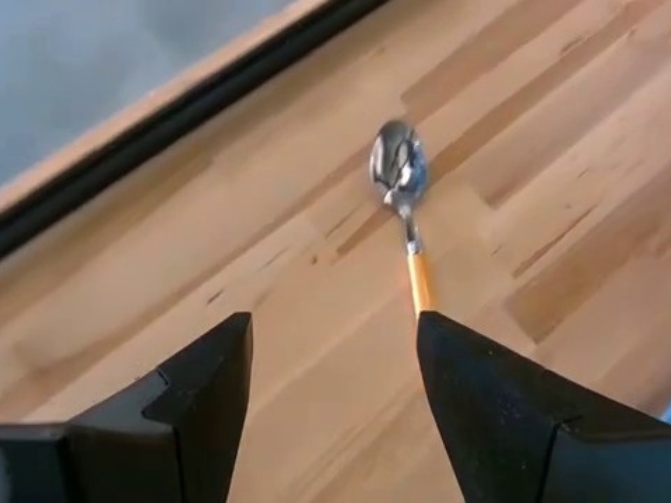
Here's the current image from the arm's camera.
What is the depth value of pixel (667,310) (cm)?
About 35.0 cm.

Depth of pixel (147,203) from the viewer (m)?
About 0.308 m.

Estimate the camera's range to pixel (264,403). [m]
About 0.291 m.

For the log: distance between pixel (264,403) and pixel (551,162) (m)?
About 0.281 m.

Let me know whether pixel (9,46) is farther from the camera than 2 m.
No.

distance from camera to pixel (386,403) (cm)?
About 30.3 cm.

